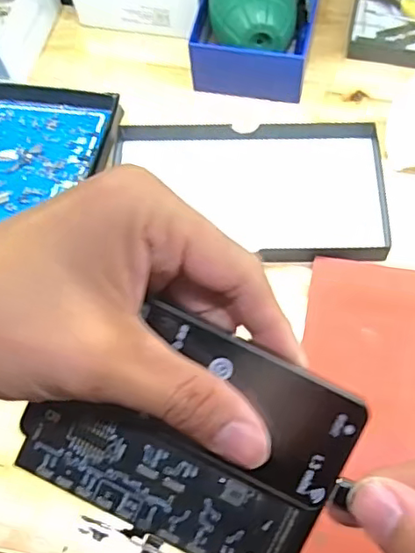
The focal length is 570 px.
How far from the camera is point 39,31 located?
44.8 cm

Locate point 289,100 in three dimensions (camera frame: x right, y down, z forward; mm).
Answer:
(60, -127, 418)

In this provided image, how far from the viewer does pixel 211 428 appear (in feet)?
0.58

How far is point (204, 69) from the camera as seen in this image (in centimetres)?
41.1

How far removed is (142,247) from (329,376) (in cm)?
17.9

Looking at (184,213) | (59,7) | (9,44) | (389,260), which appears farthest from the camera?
(59,7)

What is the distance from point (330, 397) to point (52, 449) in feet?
0.33

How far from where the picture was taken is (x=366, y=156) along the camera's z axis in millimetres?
384

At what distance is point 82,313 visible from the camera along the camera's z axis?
0.549ft

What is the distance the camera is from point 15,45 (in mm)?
420

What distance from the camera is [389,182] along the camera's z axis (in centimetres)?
37.5

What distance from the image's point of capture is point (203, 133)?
40.1 centimetres

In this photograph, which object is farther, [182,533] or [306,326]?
[306,326]

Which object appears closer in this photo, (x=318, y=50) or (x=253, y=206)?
(x=253, y=206)

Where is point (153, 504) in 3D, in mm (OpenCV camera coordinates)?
(-19, 80, 198)

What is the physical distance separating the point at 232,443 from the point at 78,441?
0.06 meters

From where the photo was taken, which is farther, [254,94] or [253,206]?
[254,94]

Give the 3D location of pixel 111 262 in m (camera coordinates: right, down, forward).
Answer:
(-0.028, -0.004, 0.171)

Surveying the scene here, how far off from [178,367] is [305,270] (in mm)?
193

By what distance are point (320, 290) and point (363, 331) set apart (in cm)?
3.5

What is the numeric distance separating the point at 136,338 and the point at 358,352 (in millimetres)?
188

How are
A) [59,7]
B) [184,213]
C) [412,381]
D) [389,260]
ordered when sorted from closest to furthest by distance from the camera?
[184,213]
[412,381]
[389,260]
[59,7]

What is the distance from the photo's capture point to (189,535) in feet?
0.64
